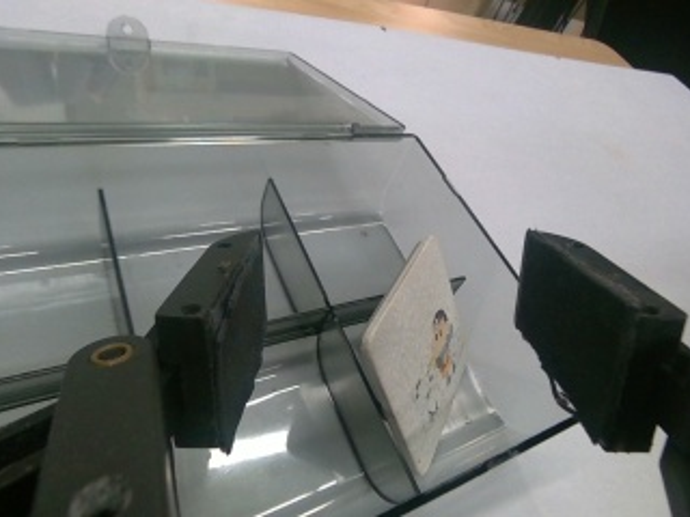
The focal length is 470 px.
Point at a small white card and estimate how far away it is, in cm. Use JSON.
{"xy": [412, 347], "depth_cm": 13.9}
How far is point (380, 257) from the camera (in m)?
0.21
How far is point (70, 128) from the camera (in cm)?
13.5
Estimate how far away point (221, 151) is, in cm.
19.1
